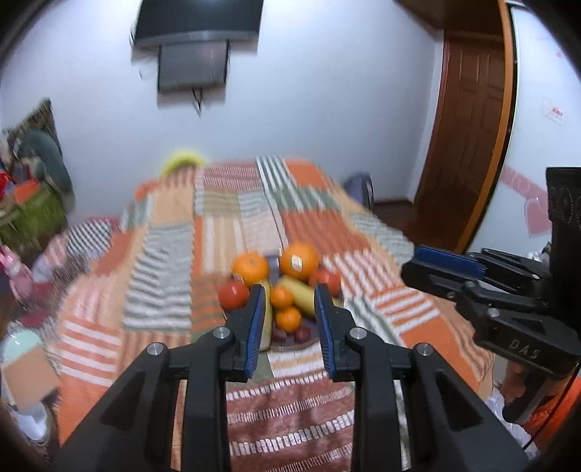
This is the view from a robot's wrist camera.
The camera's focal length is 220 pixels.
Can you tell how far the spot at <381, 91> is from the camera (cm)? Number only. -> 140.1
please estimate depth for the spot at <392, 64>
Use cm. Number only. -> 128.4
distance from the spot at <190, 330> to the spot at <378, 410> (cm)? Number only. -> 32.4
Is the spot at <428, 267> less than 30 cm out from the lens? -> Yes.
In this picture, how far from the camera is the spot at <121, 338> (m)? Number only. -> 0.242
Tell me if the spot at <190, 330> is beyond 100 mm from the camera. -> Yes.
